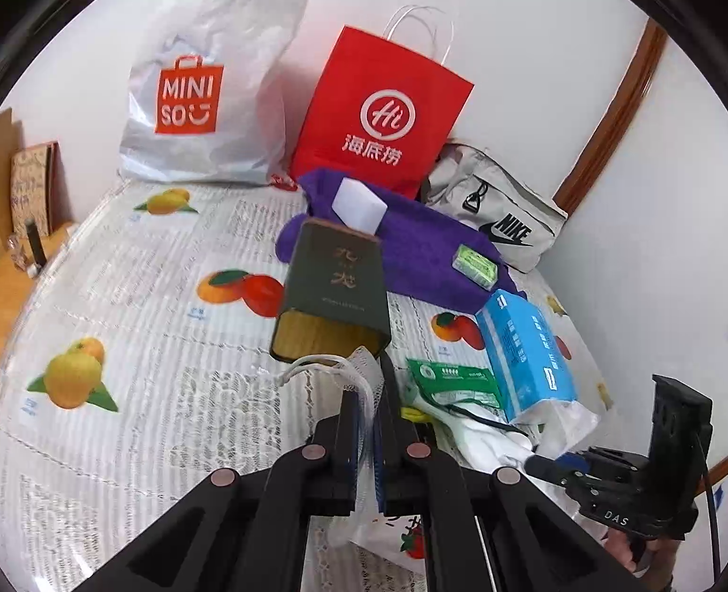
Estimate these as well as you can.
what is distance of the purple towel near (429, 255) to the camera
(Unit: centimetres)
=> It's 42.3 centimetres away.
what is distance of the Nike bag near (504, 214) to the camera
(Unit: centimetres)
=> It's 49.4 centimetres away.
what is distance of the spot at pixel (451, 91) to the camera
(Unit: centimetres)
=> It's 36.4 centimetres away.
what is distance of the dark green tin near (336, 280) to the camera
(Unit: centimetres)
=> It's 21.2 centimetres away.
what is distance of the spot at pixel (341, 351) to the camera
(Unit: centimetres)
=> It's 21.2 centimetres away.
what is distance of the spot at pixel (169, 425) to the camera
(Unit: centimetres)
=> It's 14.5 centimetres away.
